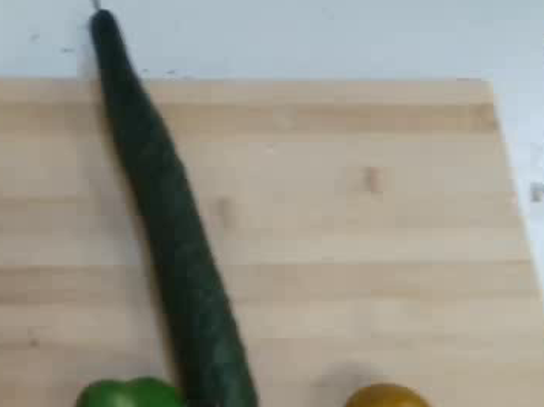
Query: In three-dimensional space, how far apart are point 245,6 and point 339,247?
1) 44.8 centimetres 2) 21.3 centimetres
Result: 2
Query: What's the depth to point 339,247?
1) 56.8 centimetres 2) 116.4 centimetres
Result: 1
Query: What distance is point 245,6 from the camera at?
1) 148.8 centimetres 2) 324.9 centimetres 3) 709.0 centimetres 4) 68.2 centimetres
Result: 4
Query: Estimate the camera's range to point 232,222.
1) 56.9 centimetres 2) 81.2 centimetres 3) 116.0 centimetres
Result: 1
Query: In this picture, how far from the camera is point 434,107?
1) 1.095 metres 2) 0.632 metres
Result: 2
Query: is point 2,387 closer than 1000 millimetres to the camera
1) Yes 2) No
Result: 1
